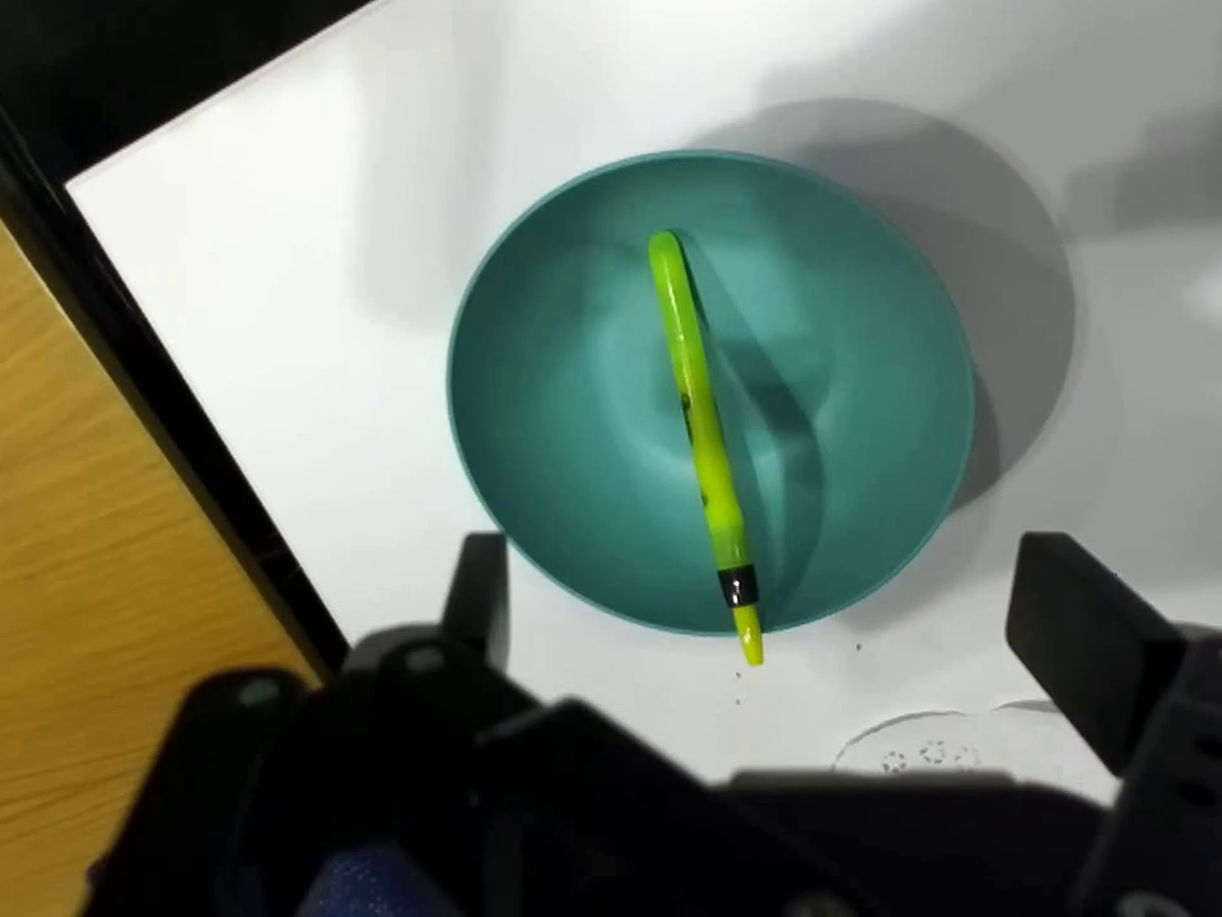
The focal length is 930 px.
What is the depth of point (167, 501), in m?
0.45
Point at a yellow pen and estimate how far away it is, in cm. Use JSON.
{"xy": [708, 447], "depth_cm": 35.3}
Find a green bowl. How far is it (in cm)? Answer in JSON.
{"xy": [561, 383], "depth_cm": 37.0}
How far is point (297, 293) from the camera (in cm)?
39.2
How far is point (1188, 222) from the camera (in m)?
0.31
